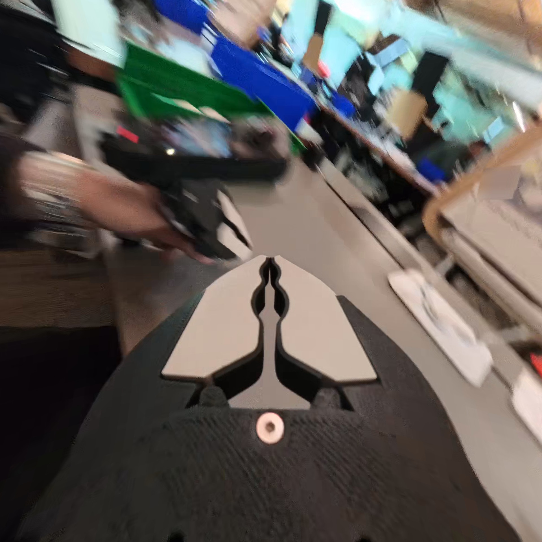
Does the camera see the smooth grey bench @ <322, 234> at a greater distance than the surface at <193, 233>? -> yes
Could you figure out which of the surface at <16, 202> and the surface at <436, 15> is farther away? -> Probably the surface at <436, 15>.
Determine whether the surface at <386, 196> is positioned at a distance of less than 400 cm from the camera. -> yes
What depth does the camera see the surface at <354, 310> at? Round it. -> I'd say 9 cm.
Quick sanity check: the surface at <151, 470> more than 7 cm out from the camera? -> no
